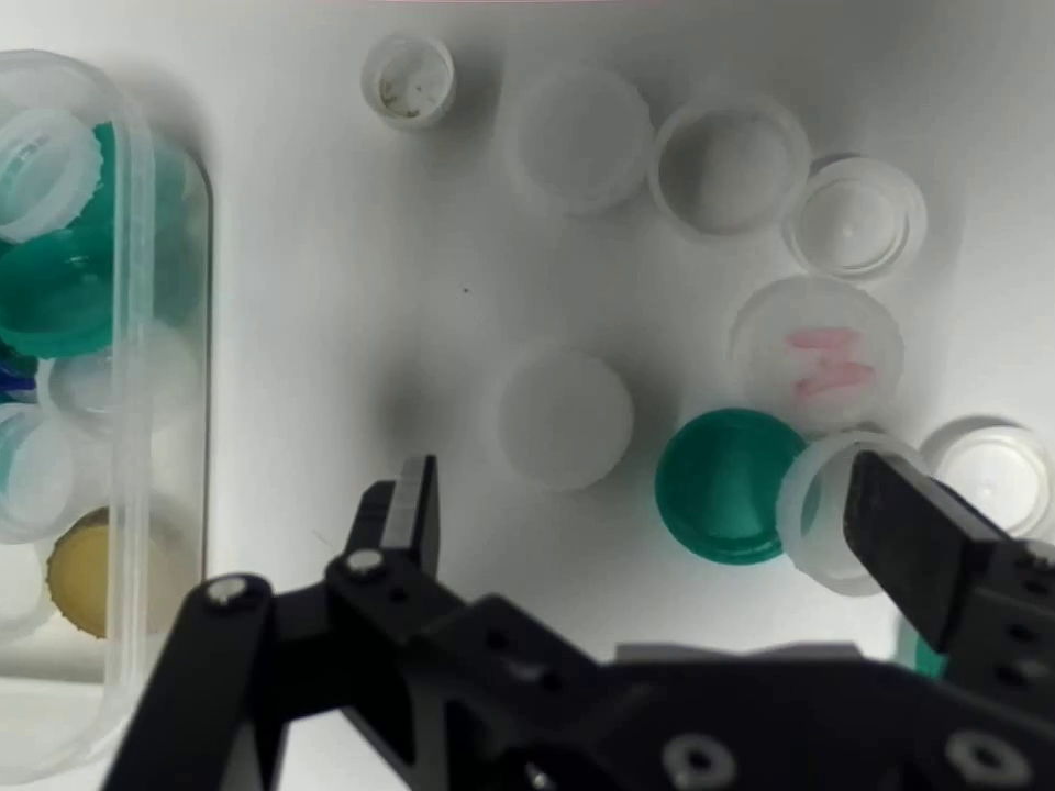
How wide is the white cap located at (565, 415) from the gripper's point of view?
3.7 centimetres
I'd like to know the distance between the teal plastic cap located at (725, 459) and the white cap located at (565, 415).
4.3 centimetres
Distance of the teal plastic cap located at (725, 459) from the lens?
19.7 centimetres
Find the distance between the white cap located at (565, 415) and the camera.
20.4 centimetres
